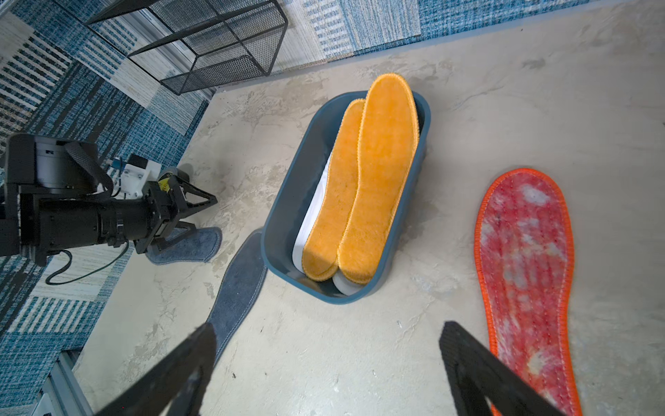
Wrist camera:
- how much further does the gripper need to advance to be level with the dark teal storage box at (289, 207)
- The dark teal storage box at (289, 207) is 0.231 meters ahead.
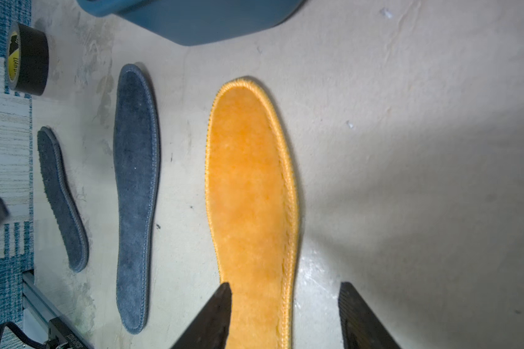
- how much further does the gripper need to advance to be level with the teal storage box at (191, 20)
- The teal storage box at (191, 20) is 0.100 meters ahead.
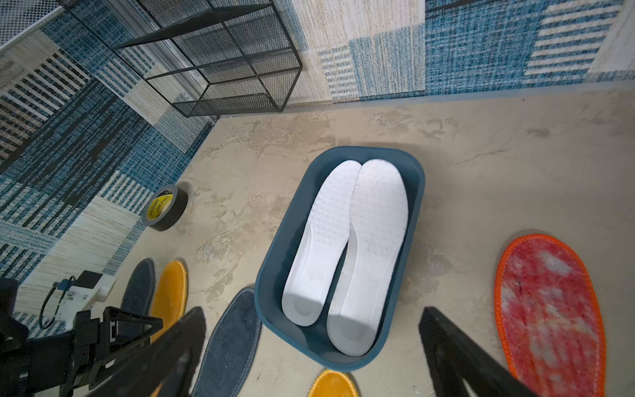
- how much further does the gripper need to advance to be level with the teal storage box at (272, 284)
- The teal storage box at (272, 284) is 0.154 meters ahead.
